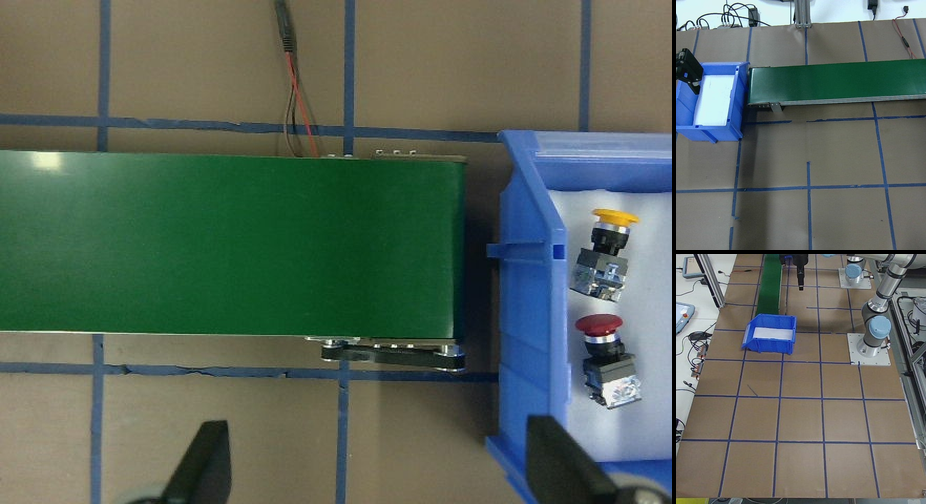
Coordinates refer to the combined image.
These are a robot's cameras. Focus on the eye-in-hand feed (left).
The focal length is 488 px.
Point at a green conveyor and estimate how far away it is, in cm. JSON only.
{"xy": [231, 242], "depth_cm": 40.7}
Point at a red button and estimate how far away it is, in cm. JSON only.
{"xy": [608, 356], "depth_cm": 43.6}
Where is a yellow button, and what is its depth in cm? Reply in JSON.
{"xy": [612, 250], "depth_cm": 42.8}
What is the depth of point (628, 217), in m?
0.424
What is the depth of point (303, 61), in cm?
47.6
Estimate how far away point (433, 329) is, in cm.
41.0
